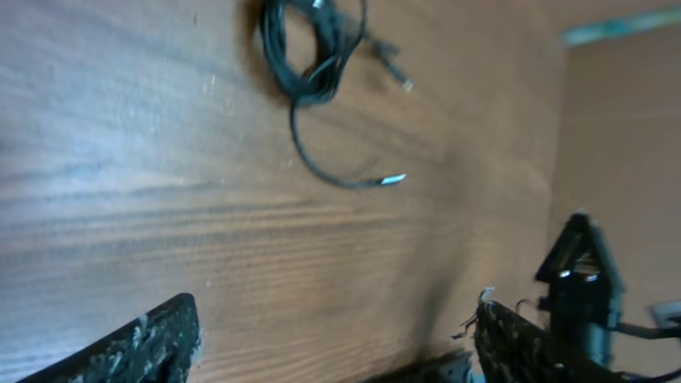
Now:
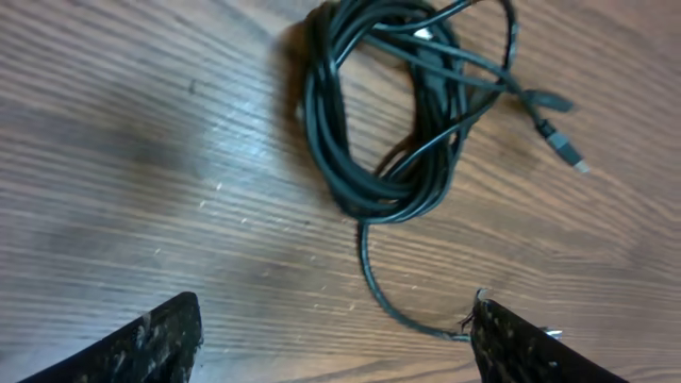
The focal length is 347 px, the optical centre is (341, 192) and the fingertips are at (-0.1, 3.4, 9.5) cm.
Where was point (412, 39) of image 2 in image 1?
[314, 3]
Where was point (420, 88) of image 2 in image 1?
[319, 34]
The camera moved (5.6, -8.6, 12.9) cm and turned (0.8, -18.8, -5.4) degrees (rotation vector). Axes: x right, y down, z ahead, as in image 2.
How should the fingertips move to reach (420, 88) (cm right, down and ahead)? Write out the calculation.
In image 1: (319, 34)
Lens distortion: small
Corrected for the turn = (319, 34) rotated by (-0.8, 18.8, 5.4) degrees = (450, 38)
Disparity in y = 38 - 88 = -50 px
Pixels from centre = 38 - 192 = -154 px
Depth = (focal length * move down - pixels from centre * move ahead) / disparity = (347 * (-8.6) - (-154) * 12.9) / (-50) = (-2984.2 - (-1986.6)) / (-50) = -997.6 / (-50) = 20.0 cm
Right of the camera = (x - centre x) * depth / focal length = (420 - 341) * 20.0 / 347 = 4.6 cm
Down from the camera = (y - centre y) * depth / focal length = (88 - 192) * 20.0 / 347 = -6.0 cm
From the fingertips = (right, down, depth) - fingertips = (4.6, -6.0, 20.0) - (-0.1, 3.4, 9.5) = (4.7, -9.4, 10.5) cm
Is that point where the fingertips would close? no
